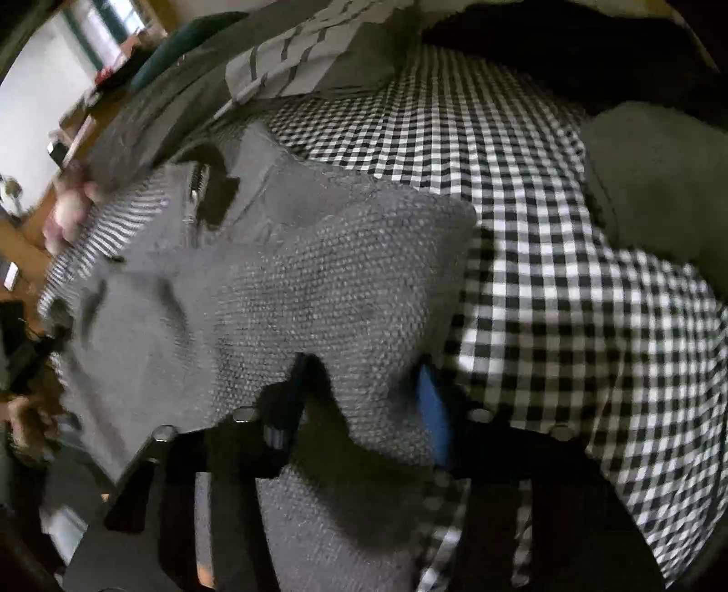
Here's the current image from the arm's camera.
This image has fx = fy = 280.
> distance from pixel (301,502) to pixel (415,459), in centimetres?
6.0 cm
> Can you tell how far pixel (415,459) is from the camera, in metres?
0.114 m
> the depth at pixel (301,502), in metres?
0.106 m
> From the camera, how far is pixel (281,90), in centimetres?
38.3 cm
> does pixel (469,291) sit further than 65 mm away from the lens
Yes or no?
Yes
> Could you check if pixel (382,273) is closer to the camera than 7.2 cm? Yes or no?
No
